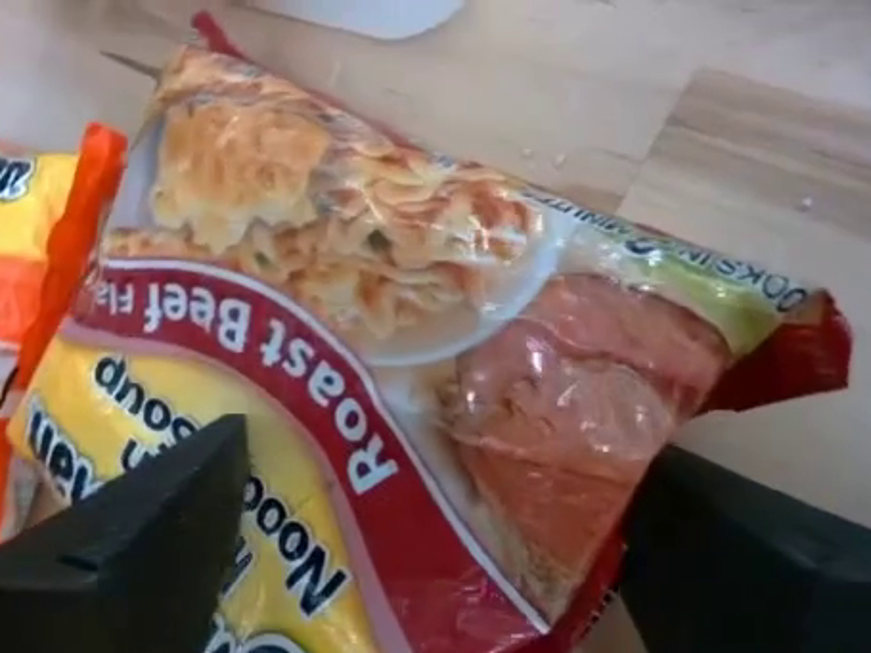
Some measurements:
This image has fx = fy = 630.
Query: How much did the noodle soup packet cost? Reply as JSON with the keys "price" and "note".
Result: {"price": null, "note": "The price can't be told from the photo."}
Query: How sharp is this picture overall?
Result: It is somewhat soft and slightly blurry, though the larger printed words can still be read.
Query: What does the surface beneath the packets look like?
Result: Pale wood grain
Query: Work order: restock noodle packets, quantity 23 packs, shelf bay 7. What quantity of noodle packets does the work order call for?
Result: 23 packs
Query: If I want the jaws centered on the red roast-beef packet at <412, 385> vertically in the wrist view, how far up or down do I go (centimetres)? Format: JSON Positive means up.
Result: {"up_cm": 2.0}
